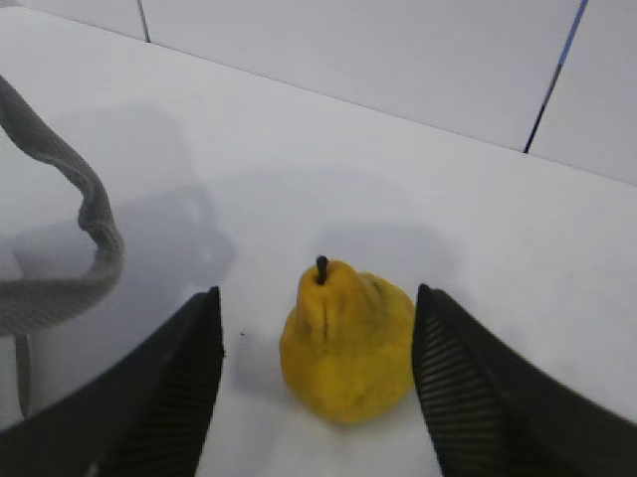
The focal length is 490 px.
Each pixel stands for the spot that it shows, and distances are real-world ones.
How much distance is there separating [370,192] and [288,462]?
202 mm

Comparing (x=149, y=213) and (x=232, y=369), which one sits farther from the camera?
(x=149, y=213)

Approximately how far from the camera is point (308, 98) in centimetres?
47.2

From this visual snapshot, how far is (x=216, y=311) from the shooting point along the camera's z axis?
0.371 ft

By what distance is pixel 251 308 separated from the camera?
0.29 m

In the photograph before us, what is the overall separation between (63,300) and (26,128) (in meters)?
0.08

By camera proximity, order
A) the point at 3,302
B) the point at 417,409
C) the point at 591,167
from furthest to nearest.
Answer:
1. the point at 591,167
2. the point at 417,409
3. the point at 3,302

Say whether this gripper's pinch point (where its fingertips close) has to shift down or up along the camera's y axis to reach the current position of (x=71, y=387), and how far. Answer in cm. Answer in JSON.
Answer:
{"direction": "down", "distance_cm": 6.2}

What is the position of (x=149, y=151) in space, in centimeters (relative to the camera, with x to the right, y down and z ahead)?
(-14.1, -5.6, 40.4)

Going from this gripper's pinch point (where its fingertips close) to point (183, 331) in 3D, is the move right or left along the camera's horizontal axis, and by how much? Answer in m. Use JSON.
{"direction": "left", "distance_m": 0.025}

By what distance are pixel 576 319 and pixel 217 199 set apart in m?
0.25

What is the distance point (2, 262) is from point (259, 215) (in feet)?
0.55

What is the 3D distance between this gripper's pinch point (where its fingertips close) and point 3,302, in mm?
85

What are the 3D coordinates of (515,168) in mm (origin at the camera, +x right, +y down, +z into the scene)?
(155, -41, 391)

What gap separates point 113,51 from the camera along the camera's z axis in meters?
0.54

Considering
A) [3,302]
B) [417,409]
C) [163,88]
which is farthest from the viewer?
[163,88]

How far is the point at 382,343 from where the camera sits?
21.3cm

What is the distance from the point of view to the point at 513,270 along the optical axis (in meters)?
0.32

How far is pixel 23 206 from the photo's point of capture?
35.7 cm

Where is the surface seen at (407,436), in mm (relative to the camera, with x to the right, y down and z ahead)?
(42, 106, 239)

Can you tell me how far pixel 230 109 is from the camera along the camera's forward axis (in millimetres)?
456

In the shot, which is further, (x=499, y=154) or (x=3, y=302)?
(x=499, y=154)

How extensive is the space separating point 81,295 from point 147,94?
360 millimetres

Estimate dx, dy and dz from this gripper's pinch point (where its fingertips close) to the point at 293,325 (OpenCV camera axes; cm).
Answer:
(-1.2, 2.3, 10.4)

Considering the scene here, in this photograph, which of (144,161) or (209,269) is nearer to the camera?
(209,269)

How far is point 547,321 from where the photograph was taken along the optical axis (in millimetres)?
287

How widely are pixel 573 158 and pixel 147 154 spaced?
1.118 ft
